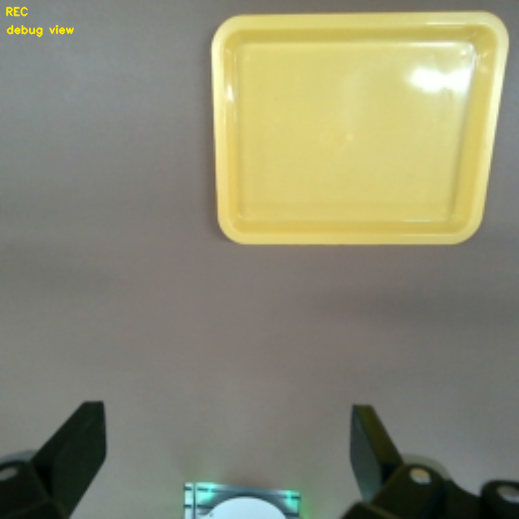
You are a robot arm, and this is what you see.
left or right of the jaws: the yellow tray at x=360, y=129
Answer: right
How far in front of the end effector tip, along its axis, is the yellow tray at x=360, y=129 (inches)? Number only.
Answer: 14.9
